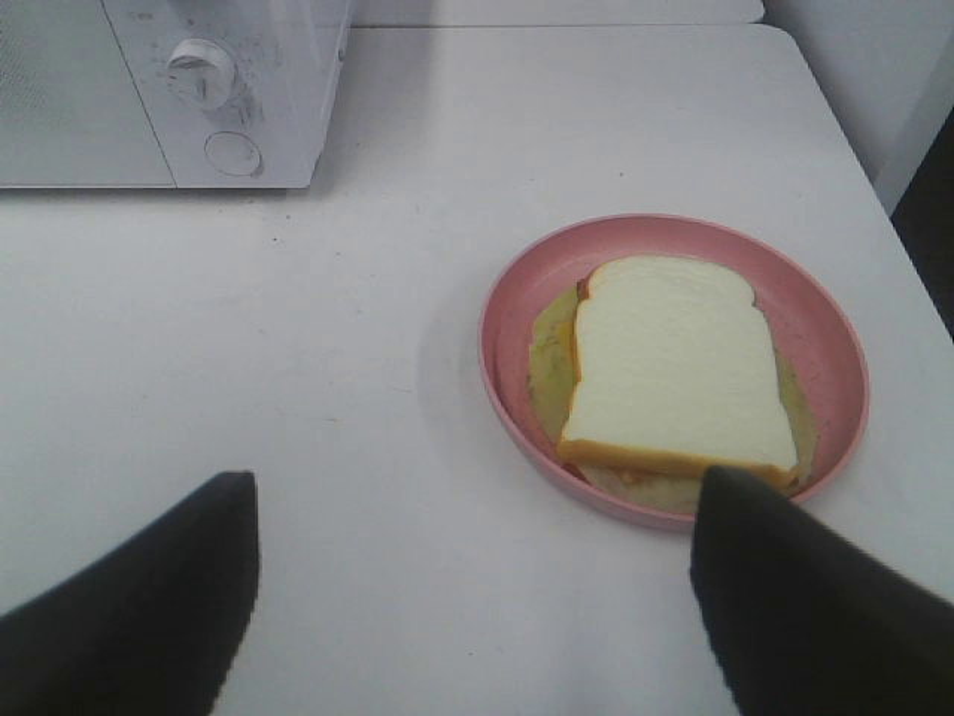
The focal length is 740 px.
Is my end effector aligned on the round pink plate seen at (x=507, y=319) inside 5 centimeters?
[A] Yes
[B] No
B
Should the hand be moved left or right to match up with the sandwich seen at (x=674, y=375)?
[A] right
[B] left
A
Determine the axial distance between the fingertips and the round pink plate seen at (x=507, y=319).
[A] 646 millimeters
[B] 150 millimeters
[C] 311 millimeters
C
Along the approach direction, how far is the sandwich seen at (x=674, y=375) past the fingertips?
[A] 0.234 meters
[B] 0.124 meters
A
